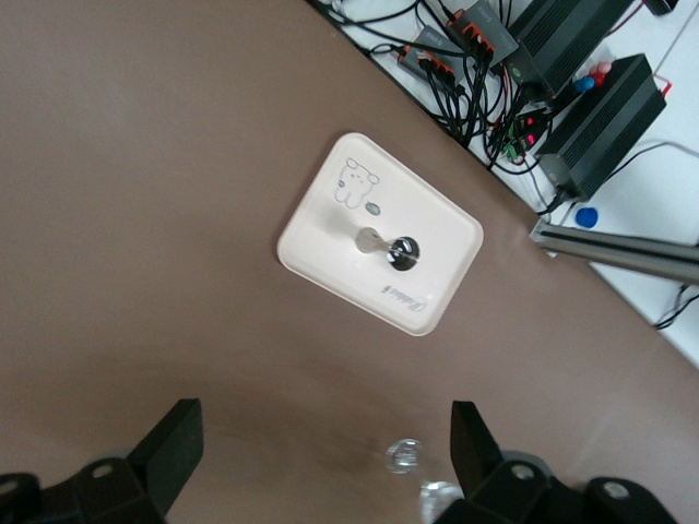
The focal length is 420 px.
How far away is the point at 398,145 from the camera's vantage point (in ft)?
2.099

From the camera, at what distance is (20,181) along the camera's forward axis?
47.7cm

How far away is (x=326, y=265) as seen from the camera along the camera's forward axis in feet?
2.085

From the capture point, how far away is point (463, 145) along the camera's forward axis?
68.1cm

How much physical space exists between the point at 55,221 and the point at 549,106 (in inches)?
29.59

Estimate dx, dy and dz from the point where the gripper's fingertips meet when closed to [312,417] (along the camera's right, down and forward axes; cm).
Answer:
(-5.5, 18.3, 52.3)

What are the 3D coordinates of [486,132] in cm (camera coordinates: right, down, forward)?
(21.7, -21.8, 68.7)

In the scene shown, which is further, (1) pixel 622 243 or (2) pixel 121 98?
(1) pixel 622 243

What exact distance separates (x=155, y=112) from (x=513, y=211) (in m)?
0.583

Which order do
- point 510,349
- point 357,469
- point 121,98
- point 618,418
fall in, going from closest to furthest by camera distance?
point 121,98 → point 357,469 → point 510,349 → point 618,418

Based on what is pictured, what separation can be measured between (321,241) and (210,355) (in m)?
0.228

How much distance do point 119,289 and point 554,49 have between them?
2.343 ft

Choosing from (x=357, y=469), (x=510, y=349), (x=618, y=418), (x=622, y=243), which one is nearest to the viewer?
(x=622, y=243)

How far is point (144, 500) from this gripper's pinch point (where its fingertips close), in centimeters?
8.5

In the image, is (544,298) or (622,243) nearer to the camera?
(622,243)

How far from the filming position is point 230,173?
0.560 metres

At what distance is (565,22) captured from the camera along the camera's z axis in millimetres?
636

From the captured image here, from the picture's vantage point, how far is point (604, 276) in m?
0.876

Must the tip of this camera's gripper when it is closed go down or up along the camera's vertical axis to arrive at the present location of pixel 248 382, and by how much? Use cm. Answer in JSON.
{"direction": "down", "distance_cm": 11.1}

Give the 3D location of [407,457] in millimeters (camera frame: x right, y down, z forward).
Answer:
(102, 354, 781)

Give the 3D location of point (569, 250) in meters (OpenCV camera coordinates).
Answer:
(0.370, -0.028, 0.719)

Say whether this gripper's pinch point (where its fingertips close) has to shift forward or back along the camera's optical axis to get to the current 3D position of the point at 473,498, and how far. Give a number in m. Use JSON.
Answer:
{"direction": "back", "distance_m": 0.074}

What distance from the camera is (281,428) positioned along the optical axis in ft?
2.196

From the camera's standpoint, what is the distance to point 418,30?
0.614m

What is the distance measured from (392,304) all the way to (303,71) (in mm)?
372

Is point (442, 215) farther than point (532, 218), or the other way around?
point (532, 218)

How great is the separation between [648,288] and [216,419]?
93.7 cm
